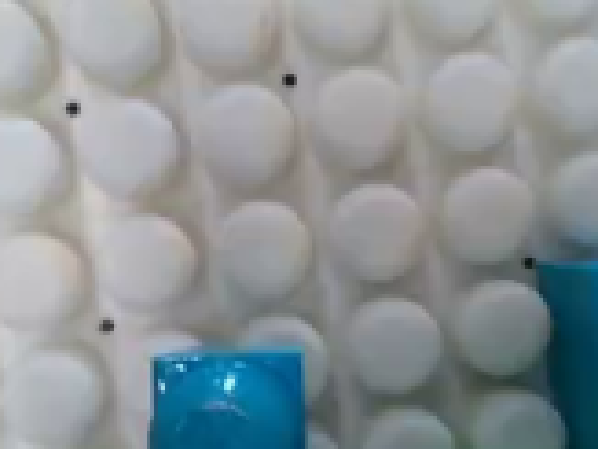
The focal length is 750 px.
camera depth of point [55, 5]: 21 centimeters
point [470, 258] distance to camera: 21 centimeters
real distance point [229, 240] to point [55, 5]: 8 centimeters
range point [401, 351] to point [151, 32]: 11 centimeters
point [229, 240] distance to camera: 20 centimeters
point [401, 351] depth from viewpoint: 20 centimeters
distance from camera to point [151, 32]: 20 centimeters
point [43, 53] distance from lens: 20 centimeters
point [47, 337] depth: 20 centimeters
